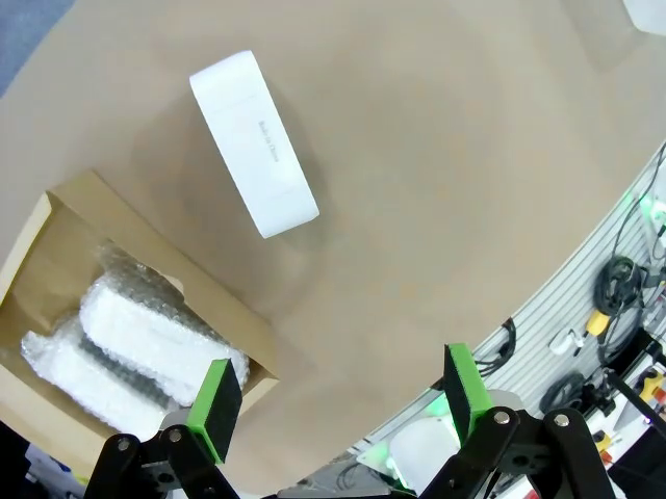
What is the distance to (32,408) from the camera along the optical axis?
0.270 meters

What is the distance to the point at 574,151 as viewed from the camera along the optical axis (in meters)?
0.394

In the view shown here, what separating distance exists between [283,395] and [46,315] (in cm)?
29.1

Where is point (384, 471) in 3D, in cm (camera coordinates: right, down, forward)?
(10.7, 47.6, 73.5)

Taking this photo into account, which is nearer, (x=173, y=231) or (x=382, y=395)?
(x=173, y=231)

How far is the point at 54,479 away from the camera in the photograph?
4.860 ft

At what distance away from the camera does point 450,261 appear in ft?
1.342

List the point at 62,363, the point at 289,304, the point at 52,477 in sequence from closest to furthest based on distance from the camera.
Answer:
the point at 62,363 → the point at 289,304 → the point at 52,477

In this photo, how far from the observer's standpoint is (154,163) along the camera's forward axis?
0.981 ft

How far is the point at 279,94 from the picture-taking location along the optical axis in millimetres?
303

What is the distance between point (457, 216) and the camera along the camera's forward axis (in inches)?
15.32

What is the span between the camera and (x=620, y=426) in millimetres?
843

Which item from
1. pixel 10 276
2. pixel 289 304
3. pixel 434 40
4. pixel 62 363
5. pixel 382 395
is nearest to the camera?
pixel 10 276

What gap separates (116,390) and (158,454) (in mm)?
258

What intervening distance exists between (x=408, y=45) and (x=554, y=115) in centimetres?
20.0

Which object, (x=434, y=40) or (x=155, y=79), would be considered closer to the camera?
(x=155, y=79)

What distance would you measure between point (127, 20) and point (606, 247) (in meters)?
0.889

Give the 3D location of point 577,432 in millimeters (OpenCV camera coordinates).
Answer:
(65, 48, 79)

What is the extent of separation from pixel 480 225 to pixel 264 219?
250 millimetres

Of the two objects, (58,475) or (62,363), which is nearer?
(62,363)

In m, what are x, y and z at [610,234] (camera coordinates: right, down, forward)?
(0.584, -0.045, 0.656)

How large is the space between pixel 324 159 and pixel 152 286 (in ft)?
0.627

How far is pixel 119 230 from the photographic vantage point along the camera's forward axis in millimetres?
257
